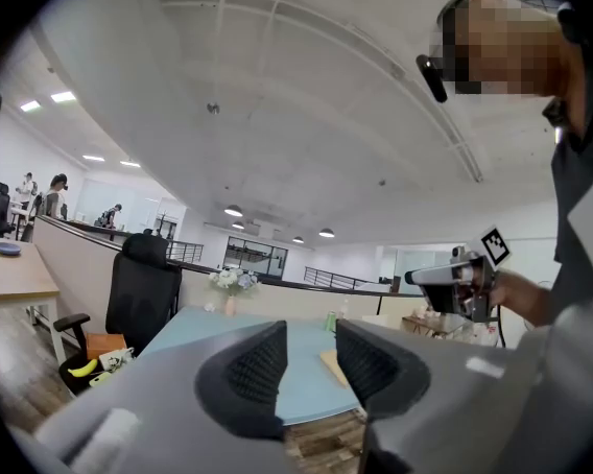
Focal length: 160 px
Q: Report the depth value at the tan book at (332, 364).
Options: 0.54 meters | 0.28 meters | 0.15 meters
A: 0.54 meters
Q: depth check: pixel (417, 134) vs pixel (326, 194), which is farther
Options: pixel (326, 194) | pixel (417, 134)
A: pixel (326, 194)
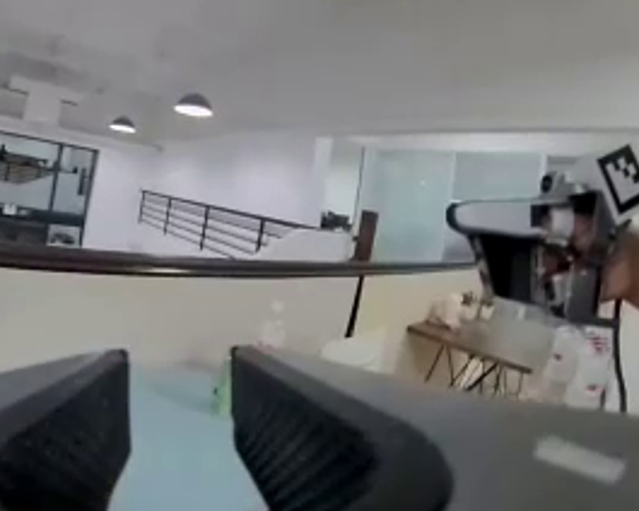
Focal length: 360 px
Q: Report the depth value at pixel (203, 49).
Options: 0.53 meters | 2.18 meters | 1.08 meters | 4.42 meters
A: 4.42 meters
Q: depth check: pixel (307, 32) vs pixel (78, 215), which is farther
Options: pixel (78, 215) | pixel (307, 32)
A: pixel (78, 215)
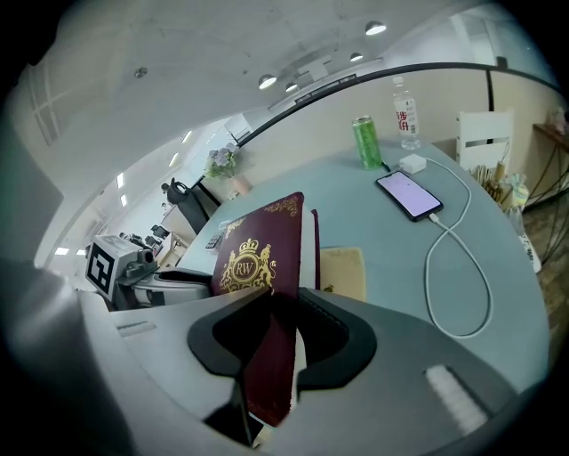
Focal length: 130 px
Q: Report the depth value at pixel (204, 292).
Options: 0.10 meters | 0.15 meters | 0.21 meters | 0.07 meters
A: 0.15 meters
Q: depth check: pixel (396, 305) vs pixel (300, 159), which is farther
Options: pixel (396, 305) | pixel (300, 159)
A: pixel (300, 159)
